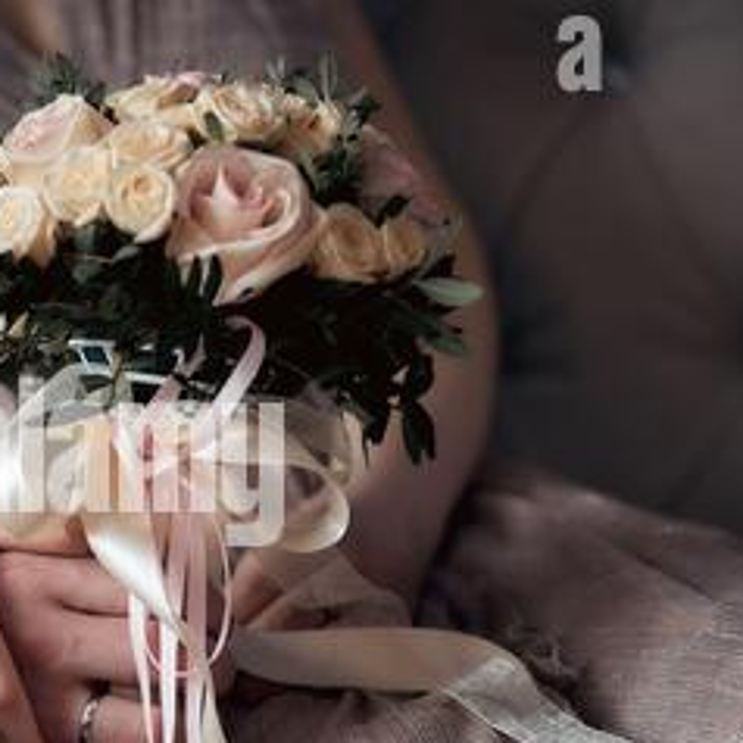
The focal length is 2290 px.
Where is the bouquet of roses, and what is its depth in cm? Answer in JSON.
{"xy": [191, 323], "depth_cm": 92.7}
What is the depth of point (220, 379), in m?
0.972
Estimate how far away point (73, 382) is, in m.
0.976
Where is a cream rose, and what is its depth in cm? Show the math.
Pixel: (245, 220)
Opposite edges: (188, 163), (295, 270)
Apparent size = √((295 - 188)² + (270 - 163)²) = 151 px
Physical size ≈ 6.0 cm
Depth = focal length × physical size / apparent size = 2290 × 6.0 / 151 = 91.0 cm
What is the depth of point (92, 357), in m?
0.964
